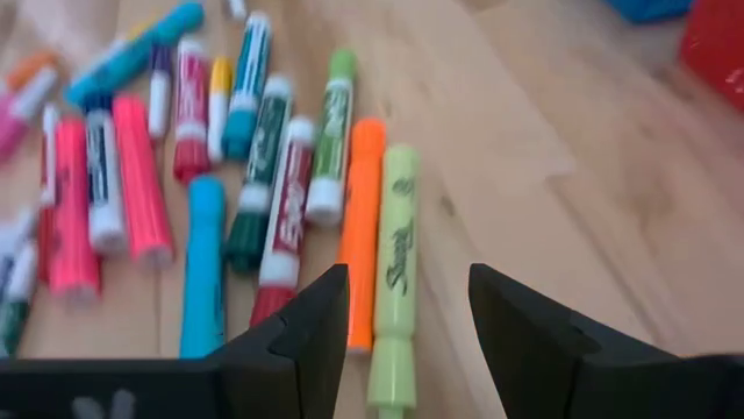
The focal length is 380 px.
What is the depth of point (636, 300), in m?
0.16
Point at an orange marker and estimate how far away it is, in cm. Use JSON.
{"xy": [363, 221], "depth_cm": 17.2}
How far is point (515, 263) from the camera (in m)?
0.17
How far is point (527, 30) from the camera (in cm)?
25.6
